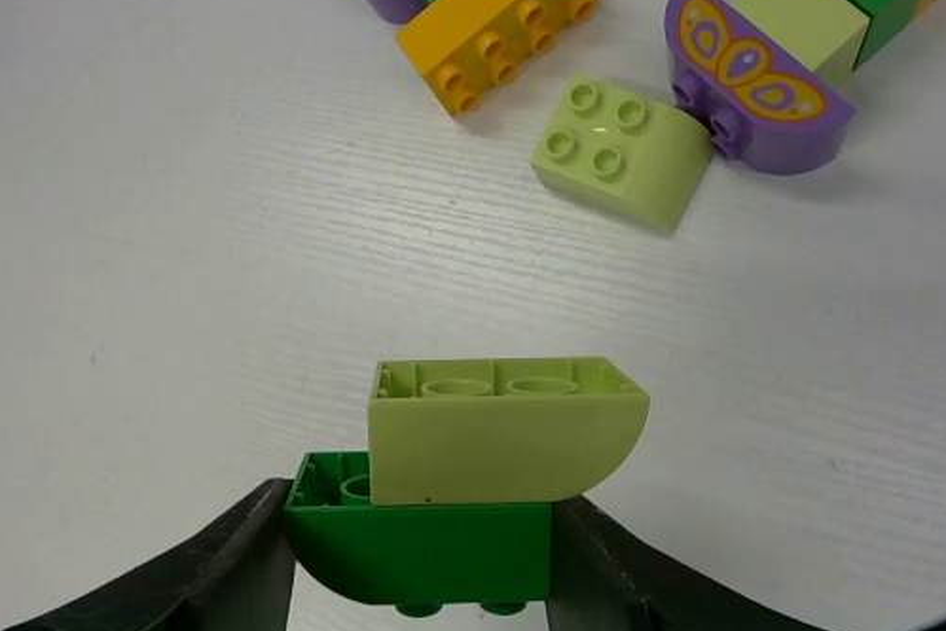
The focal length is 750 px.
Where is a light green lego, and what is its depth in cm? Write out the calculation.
Pixel: (509, 431)
Edges: (368, 432), (643, 428)
Span in the image = sqrt((643 - 368)^2 + (432 - 428)^2) = 275 px
Physical span: about 4.7 cm
Depth = focal length * physical span / span in the image = 750 * 4.7 / 275 = 12.8 cm
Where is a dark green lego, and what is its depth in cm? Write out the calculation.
Pixel: (423, 552)
Edges: (286, 505), (549, 581)
Span in the image = sqrt((549 - 286)^2 + (581 - 505)^2) = 274 px
Physical span: about 4.9 cm
Depth = focal length * physical span / span in the image = 750 * 4.9 / 274 = 13.4 cm
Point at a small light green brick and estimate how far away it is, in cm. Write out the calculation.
Pixel: (622, 152)
Edges: (551, 119), (699, 183)
Span in the image = sqrt((699 - 551)^2 + (183 - 119)^2) = 161 px
Physical span: about 5.0 cm
Depth = focal length * physical span / span in the image = 750 * 5.0 / 161 = 23.3 cm
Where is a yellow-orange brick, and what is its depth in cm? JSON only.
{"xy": [503, 19], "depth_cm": 23.5}
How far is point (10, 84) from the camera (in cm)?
35.0
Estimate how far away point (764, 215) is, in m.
0.23
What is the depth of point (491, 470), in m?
0.13
